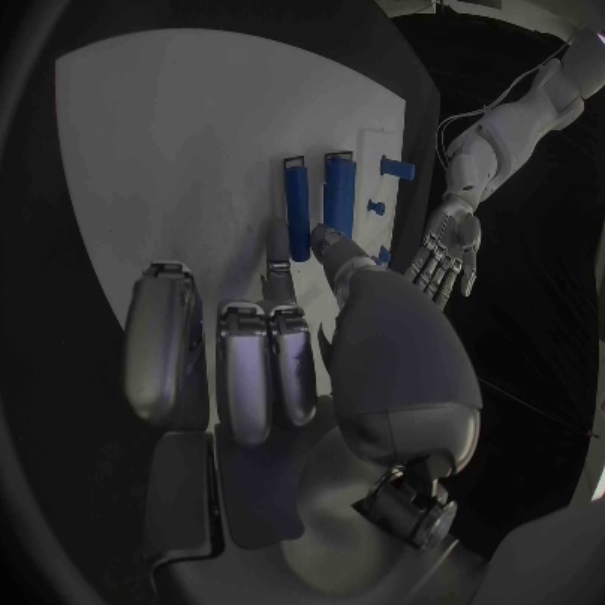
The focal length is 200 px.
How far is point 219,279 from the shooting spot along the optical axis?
12.7 cm

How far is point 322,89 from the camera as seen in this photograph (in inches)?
5.07

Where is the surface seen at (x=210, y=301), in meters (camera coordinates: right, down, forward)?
(-0.061, 0.000, 0.127)

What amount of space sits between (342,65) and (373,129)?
0.083m

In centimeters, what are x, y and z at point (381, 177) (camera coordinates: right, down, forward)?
(10.5, -13.4, 23.6)

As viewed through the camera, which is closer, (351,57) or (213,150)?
(213,150)

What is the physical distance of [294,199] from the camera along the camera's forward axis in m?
0.126

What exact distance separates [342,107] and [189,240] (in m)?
0.163

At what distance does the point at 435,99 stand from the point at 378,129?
1.402ft

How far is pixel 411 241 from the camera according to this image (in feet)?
1.647

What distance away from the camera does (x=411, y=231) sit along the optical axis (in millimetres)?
470

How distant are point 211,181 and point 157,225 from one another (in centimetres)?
3.6

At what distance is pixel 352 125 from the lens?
0.169 meters

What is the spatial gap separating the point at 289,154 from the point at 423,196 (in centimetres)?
52.3

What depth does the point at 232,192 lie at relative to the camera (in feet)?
0.371

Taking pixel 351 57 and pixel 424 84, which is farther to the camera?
pixel 424 84

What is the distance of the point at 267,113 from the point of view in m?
0.108

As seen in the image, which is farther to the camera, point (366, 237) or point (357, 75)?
point (366, 237)

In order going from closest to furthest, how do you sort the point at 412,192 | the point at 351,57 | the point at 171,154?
the point at 171,154, the point at 351,57, the point at 412,192

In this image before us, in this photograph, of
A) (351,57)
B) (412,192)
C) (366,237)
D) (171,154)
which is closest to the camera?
(171,154)

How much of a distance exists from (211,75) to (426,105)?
50.4cm

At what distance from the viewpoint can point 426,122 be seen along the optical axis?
1.144 ft

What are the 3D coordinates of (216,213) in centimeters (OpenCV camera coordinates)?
(-5.2, -4.2, 11.0)
